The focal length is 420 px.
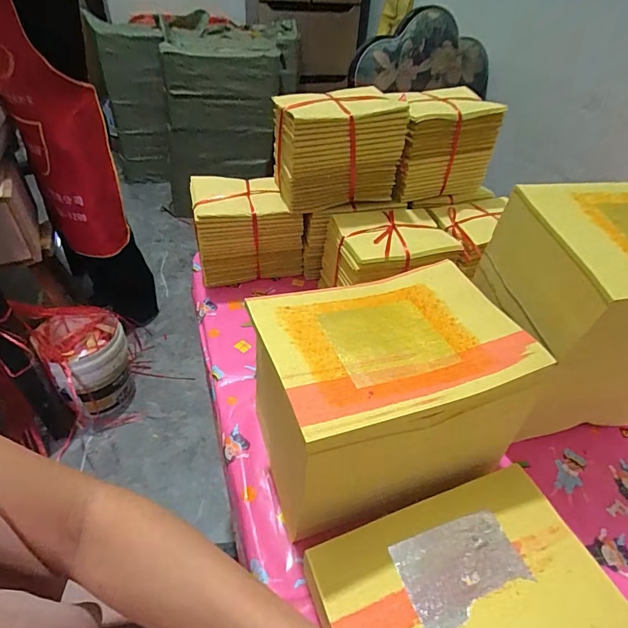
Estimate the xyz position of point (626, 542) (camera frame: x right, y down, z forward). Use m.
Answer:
(0.314, 0.230, 0.420)

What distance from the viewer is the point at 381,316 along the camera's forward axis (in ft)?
1.318

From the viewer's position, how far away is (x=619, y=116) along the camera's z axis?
3.706 ft

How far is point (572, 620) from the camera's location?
0.323 metres

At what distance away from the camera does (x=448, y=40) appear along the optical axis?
104.9 cm

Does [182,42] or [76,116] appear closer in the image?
[76,116]

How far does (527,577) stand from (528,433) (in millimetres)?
178

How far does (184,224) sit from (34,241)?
42.56 inches

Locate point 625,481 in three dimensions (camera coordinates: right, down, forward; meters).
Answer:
(0.350, 0.188, 0.469)

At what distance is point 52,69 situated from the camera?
1069mm

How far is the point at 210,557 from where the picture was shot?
0.272 metres

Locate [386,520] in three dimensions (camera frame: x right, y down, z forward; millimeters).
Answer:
(65, 184, 372)

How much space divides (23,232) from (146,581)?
1201mm

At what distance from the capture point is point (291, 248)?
0.674 m

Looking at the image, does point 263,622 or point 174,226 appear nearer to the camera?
point 263,622

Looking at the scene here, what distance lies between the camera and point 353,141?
0.549m

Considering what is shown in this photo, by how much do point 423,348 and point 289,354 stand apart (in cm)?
12.1

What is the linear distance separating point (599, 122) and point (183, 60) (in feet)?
5.602

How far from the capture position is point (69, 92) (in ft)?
3.581

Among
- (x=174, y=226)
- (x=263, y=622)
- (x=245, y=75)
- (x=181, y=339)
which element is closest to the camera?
(x=263, y=622)

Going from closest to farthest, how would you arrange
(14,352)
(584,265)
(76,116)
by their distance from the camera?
(584,265) → (14,352) → (76,116)

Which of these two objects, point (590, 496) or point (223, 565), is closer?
point (223, 565)

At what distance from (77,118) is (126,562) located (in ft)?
4.102
